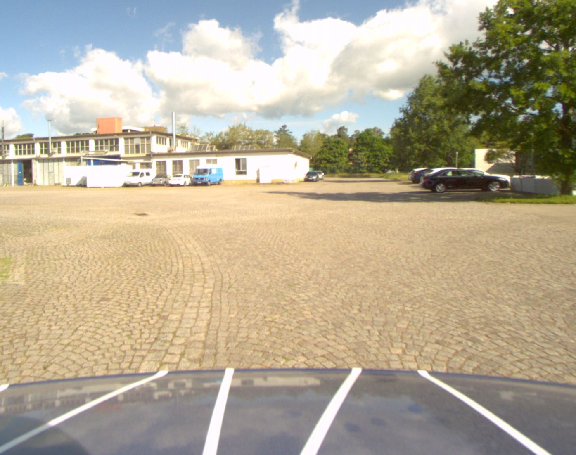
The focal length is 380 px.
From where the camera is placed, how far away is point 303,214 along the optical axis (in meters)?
13.9

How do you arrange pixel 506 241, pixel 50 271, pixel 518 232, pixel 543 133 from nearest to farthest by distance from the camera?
pixel 50 271 → pixel 506 241 → pixel 518 232 → pixel 543 133

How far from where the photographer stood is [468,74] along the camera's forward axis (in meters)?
17.0

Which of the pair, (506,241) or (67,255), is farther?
(506,241)

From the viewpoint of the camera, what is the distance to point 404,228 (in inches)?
422

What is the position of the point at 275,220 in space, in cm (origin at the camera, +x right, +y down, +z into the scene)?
(-53, -27, 1233)

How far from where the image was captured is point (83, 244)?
8.81 m

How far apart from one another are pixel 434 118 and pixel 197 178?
26.2 meters

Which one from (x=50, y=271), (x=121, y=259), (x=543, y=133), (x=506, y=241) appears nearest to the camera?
(x=50, y=271)

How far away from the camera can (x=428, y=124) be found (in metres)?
42.0

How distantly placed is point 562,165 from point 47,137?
191ft

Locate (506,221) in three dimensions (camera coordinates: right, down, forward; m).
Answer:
(5.93, -0.26, 11.68)

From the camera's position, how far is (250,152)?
152 ft

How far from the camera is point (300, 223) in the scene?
38.4ft

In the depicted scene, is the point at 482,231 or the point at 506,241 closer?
the point at 506,241

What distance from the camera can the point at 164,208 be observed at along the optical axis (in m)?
17.3

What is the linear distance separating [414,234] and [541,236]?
100 inches

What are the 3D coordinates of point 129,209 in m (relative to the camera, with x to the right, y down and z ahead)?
(-7.78, -0.84, 17.27)

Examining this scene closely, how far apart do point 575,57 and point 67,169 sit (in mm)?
50749

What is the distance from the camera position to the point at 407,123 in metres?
44.0

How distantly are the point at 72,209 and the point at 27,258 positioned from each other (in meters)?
12.0

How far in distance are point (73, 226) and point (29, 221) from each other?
2.29 meters
